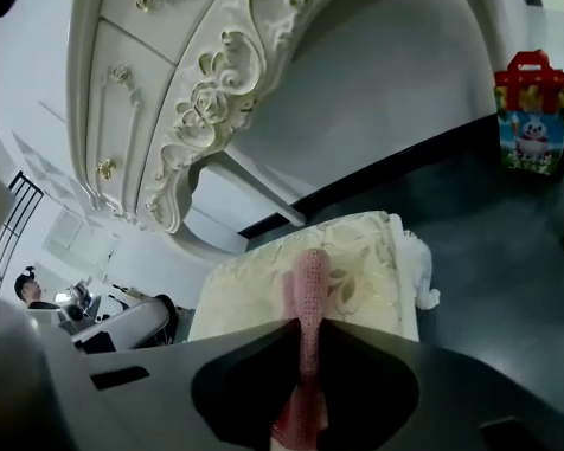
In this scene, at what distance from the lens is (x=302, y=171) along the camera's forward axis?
0.72 meters

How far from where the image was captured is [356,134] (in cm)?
52.6

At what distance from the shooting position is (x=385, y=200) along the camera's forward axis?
59.3cm

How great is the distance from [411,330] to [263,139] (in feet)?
2.29

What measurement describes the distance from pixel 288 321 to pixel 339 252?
0.192ft

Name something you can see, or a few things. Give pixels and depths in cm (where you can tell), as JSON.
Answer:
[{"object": "cloth", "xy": [311, 287], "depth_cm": 9.9}, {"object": "red gift bag", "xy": [532, 114]}, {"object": "cushion", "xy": [358, 275], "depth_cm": 10.4}]

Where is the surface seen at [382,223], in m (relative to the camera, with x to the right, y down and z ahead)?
(0.077, -0.002, 0.124)

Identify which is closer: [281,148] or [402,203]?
[402,203]

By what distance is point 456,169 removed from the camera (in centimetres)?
40.6

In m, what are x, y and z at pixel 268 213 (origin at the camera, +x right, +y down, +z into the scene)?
(-0.077, -0.067, 1.017)

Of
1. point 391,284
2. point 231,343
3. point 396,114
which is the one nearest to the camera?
point 231,343

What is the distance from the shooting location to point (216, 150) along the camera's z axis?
205 mm

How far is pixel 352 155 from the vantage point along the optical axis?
59.7cm

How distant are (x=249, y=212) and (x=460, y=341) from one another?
106.3 centimetres

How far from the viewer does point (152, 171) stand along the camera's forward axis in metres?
0.24

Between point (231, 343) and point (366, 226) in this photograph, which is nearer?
point (231, 343)

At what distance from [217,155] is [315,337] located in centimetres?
70.3

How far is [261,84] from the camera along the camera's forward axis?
12.9 centimetres
